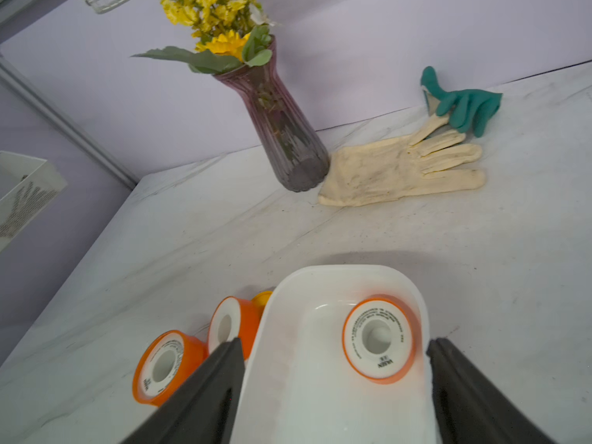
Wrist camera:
- In a copy of this image mirrored left-to-right, is the orange-rimmed plastic sealing tape spool at (175, 353) to the left or right of the teal glove at (475, 104)? Answer in JSON.
- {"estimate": "right"}
- To check whether a tray fits between them, you run a ruler from the teal glove at (475, 104) toward the orange sealing tape spool at (235, 319). Which way in the picture does it point, left or right? Answer in JSON.
- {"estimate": "left"}
- Rejecting the object shown lower in the frame, which of the orange sealing tape spool at (235, 319) or the teal glove at (475, 104) would be chosen? Answer in JSON.
- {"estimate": "the teal glove"}
- In pixel coordinates with the origin at the top-left and y increasing downward, which has the smaller y value: the orange sealing tape spool at (235, 319) or the teal glove at (475, 104)? Answer in JSON.
- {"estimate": "the teal glove"}
- Sorting detections by x ascending, would the orange-rimmed plastic sealing tape spool at (175, 353) come after or before an object sitting exactly at the image centre? Answer in JSON.
- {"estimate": "before"}
